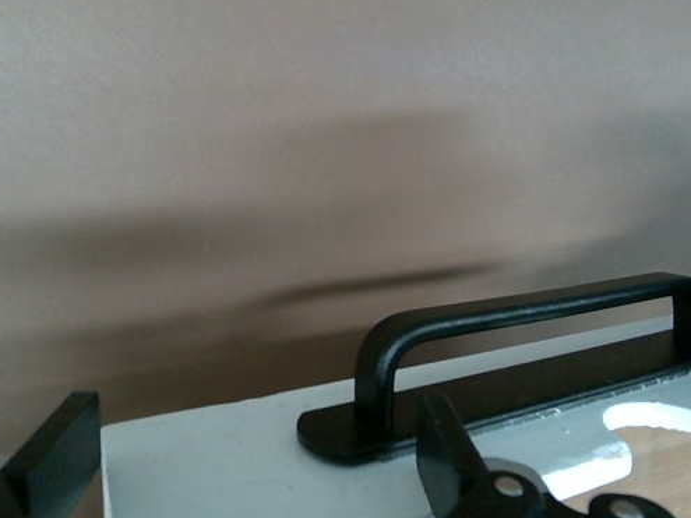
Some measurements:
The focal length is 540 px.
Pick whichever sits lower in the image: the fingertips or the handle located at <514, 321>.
the fingertips

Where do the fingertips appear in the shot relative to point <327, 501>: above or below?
above

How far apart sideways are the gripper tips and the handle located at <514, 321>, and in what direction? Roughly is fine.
right 9cm

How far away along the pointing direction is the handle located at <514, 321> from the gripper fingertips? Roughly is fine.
2cm

